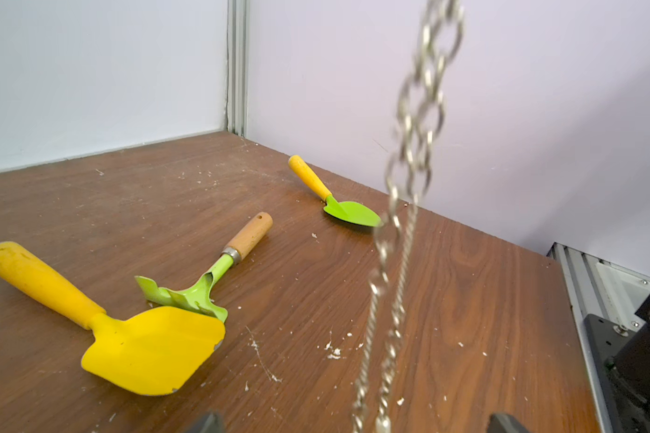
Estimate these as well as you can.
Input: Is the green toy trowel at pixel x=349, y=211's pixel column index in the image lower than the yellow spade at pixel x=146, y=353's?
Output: no
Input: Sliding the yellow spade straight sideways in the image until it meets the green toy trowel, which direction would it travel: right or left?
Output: right
